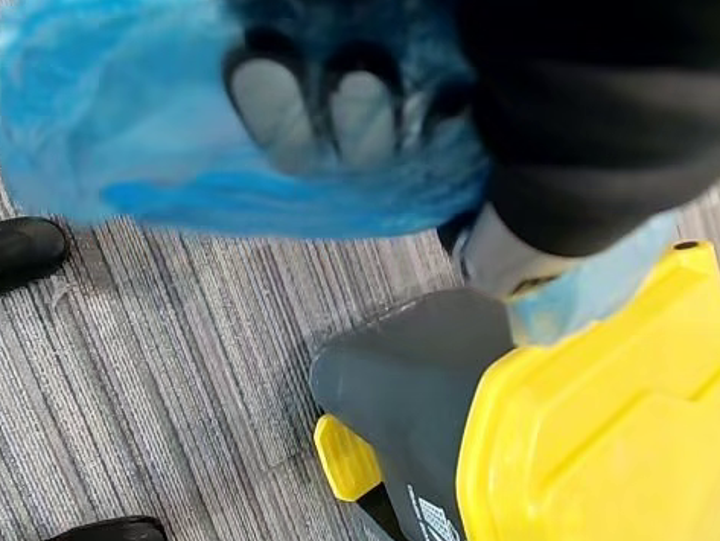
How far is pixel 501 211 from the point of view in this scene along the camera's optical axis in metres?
0.077

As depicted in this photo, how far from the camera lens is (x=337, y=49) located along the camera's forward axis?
70 mm

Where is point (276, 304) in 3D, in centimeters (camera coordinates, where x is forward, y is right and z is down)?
(63.7, -11.0, 4.3)

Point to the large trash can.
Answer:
(407, 392)

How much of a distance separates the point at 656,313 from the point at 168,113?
14.05 inches

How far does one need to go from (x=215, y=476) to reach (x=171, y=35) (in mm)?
616

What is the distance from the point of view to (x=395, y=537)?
55.3cm

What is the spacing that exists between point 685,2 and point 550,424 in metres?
0.273

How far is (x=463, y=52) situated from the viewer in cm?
6.4

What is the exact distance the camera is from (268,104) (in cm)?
8.0

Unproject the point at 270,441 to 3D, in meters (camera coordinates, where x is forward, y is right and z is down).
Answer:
(0.631, -0.114, 0.221)

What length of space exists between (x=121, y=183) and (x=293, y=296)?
0.546m

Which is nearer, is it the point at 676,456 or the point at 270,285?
the point at 676,456

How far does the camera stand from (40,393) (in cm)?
53.8

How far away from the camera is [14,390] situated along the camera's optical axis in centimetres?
52.9

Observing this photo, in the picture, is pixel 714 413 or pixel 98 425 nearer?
pixel 714 413

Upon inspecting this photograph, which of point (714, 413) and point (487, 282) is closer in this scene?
point (487, 282)

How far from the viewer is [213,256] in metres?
0.607
